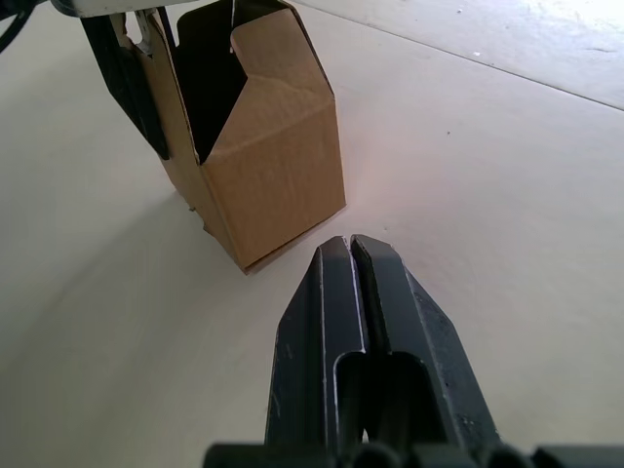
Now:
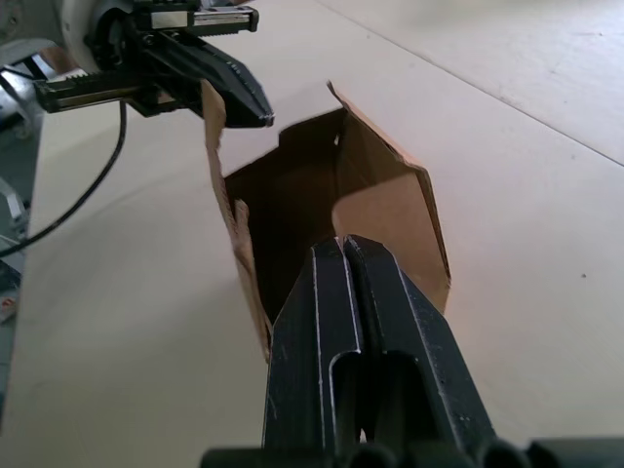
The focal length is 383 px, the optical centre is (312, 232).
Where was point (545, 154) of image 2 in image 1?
[409, 58]
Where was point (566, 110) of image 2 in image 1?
[418, 26]
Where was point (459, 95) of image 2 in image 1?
[334, 26]
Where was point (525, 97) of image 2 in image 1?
[386, 20]
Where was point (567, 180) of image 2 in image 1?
[428, 73]
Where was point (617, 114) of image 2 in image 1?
[453, 23]
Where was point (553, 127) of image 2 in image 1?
[411, 39]
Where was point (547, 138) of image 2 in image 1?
[408, 47]
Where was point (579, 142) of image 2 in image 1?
[431, 46]
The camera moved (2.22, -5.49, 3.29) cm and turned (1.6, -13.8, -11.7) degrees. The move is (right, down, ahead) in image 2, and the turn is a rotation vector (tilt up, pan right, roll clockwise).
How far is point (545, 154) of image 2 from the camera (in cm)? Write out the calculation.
Match in image 1: (409, 58)
Lens distortion: small
Without the rotation = (409, 58) rotated by (-1.6, 13.8, 11.7) degrees = (550, 88)
Disparity in y = 88 - 154 = -66 px
Pixels from centre = 88 - 232 = -144 px
Depth = (focal length * move down - pixels from centre * move ahead) / disparity = (383 * (-5.49) - (-144) * 3.29) / (-66) = (-2102.67 - (-473.76)) / (-66) = -1628.91 / (-66) = 24.7 cm
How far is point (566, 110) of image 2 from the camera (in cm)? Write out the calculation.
Match in image 1: (418, 26)
Lens distortion: small
Without the rotation = (418, 26) rotated by (-1.6, 13.8, 11.7) degrees = (569, 54)
Disparity in y = 54 - 110 = -56 px
Pixels from centre = 54 - 232 = -178 px
Depth = (focal length * move down - pixels from centre * move ahead) / disparity = (383 * (-5.49) - (-178) * 3.29) / (-56) = (-2102.67 - (-585.62)) / (-56) = -1517.05 / (-56) = 27.1 cm
